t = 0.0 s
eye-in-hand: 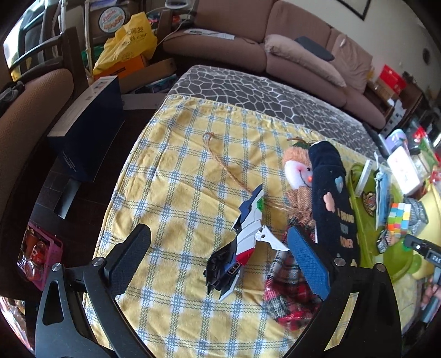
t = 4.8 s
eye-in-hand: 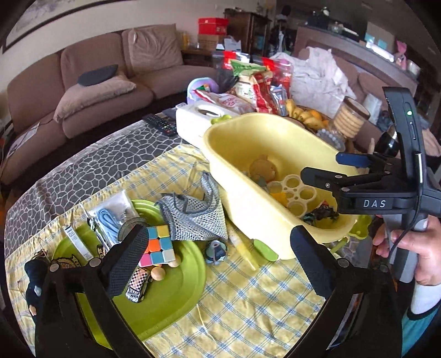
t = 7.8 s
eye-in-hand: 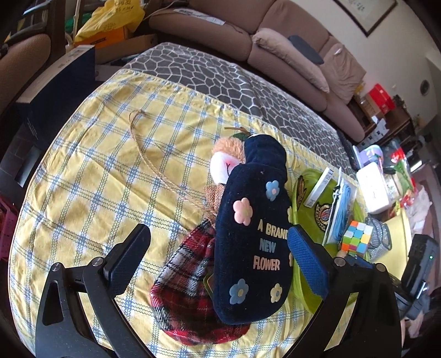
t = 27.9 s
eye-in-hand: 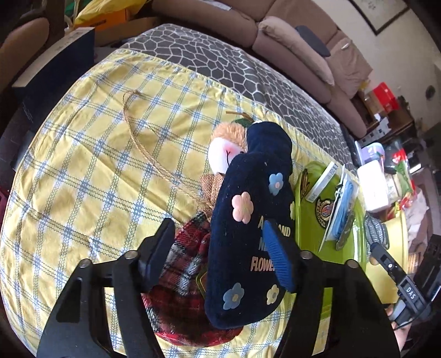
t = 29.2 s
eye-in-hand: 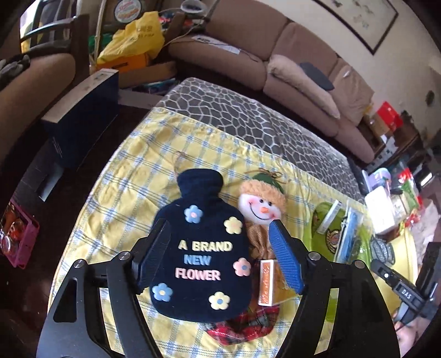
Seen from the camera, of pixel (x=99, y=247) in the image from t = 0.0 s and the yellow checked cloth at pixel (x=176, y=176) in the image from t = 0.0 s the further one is the yellow checked cloth at pixel (x=176, y=176) in the image from t = 0.0 s.
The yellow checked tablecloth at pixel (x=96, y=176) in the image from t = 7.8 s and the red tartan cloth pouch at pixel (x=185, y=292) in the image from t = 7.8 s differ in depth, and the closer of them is the red tartan cloth pouch.
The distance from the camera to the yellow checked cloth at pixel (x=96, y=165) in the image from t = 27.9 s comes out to 132 millimeters.
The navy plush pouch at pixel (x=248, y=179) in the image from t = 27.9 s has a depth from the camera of 118 millimeters.
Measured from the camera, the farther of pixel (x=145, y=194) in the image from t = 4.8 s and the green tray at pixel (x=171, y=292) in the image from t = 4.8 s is pixel (x=145, y=194) in the image from t = 4.8 s.
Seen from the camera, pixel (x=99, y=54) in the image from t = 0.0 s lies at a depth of 603 millimeters.
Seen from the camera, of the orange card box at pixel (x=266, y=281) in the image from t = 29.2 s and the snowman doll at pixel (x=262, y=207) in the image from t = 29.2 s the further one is the snowman doll.
